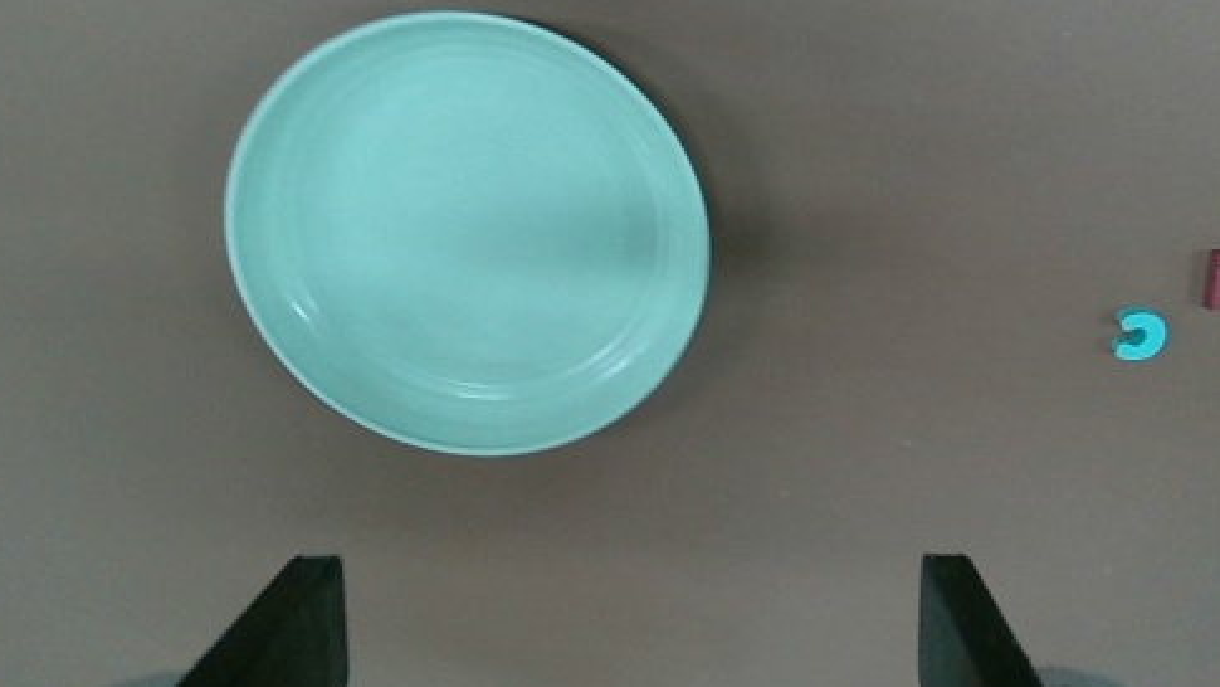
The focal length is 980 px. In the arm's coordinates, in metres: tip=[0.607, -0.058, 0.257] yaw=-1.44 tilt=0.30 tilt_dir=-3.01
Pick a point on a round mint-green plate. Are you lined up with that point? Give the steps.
Round mint-green plate: pixel (469, 240)
Going straight down, the gripper lands at: (667, 136)
Gap right in the picture ~ -0.088 m
Gap up in the picture ~ -0.051 m
Picture right, in the arm's axes = (cos(yaw), sin(yaw)) = (cos(-1.44), sin(-1.44)) = (0.130, -0.991)
Picture up, in the arm's axes = (-sin(yaw), cos(yaw)) = (0.991, 0.130)
Move = gap right * picture right + gap up * picture up = -0.088 * (0.130, -0.991) + (-0.051) * (0.991, 0.130) = (-0.062, 0.081) m
Target = tip + move = (0.607, -0.058) + (-0.062, 0.081) = (0.545, 0.023) m
Distance to move = sqrt((-0.062)**2 + 0.081**2) = 0.102 m
Lined up (within 0.02 m)? 0.102 >= 0.02, so no
